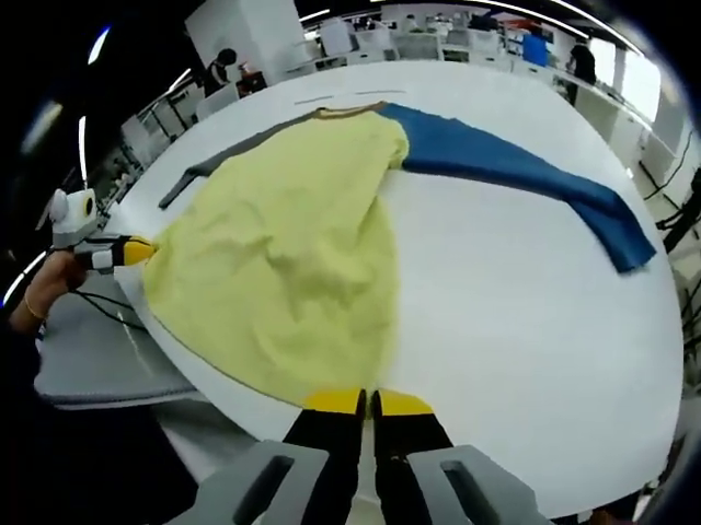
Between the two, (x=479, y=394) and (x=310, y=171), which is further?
(x=310, y=171)

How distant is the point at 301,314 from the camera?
0.155 metres

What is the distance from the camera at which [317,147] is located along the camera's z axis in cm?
26.7

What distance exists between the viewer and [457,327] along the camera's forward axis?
0.130 metres

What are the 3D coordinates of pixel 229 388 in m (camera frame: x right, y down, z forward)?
(-0.099, 0.080, 0.139)

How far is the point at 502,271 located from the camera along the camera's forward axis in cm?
14.0

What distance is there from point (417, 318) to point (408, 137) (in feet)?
0.721

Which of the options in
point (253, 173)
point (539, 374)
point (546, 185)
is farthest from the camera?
point (253, 173)

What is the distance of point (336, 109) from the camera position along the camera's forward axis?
345 millimetres

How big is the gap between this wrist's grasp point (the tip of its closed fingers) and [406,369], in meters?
0.015

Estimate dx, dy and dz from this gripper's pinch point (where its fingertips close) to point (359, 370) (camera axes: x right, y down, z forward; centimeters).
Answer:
(-1.3, -0.4, 0.0)

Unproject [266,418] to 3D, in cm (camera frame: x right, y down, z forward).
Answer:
(-6.4, 9.0, 12.4)

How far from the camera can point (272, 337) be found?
151 mm

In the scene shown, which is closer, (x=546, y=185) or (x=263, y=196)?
(x=546, y=185)

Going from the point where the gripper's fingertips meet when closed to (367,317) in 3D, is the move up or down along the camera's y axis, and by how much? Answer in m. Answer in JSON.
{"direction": "up", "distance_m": 0.033}

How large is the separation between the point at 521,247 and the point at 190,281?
12.46 inches

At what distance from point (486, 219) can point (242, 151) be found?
1.384 feet

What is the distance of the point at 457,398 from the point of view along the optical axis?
0.362ft

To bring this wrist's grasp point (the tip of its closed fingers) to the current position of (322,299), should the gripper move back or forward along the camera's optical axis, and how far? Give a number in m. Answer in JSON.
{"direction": "forward", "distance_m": 0.028}

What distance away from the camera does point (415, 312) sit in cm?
14.1

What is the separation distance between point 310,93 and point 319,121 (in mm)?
324

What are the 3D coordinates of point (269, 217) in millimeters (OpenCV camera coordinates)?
(-94, -66, 215)

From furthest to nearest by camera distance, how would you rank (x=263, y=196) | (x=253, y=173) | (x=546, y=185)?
(x=253, y=173)
(x=263, y=196)
(x=546, y=185)

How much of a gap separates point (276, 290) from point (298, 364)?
0.203 ft

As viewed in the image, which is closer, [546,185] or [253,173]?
[546,185]

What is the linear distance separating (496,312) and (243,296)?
0.620ft

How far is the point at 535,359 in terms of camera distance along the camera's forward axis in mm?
108
